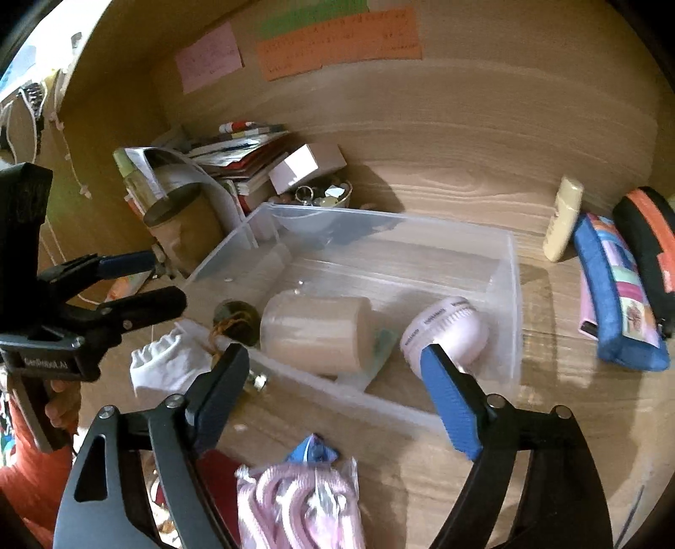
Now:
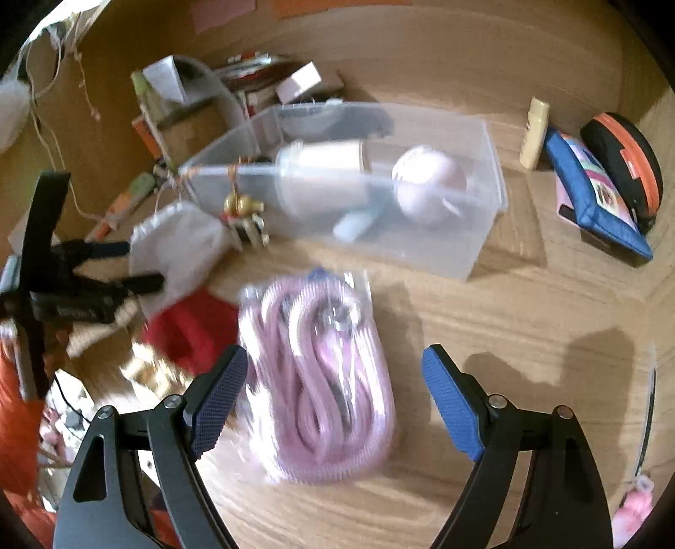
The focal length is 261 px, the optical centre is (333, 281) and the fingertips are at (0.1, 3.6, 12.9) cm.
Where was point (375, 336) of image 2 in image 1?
[358, 521]
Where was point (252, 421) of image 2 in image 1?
out of view
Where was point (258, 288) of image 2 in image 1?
[254, 470]
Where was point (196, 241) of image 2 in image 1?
[192, 373]
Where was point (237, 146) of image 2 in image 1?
[232, 251]
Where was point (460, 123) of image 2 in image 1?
[480, 233]
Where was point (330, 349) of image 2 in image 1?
[318, 527]
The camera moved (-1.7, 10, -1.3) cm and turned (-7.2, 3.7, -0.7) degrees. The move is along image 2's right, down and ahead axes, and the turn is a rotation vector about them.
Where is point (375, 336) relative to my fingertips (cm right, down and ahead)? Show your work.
In image 1: (358, 521)
Lens distortion: too large to triangulate
Depth by eye ~ 13.7 cm
Right of the camera = (x - centre x) * depth / focal length = (375 - 333) * 13.7 / 261 = 2.2 cm
Down from the camera = (y - centre y) * depth / focal length = (336 - 281) * 13.7 / 261 = 2.9 cm
From the fingertips = (right, down, depth) - fingertips = (2.2, 2.9, 13.7) - (0.1, 3.6, 12.9) = (2.1, -0.7, 0.8) cm
Between the fingers? maybe
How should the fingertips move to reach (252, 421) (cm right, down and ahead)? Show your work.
In image 1: out of view, so can't triangulate
Depth by eye ~ 11.1 cm
Right of the camera ~ -4.0 cm
Down from the camera ~ 6.9 cm
From the fingertips = (right, down, depth) - fingertips = (-4.0, 6.9, 11.1) - (0.1, 3.6, 12.9) = (-4.1, 3.3, -1.8) cm
Between the fingers? no
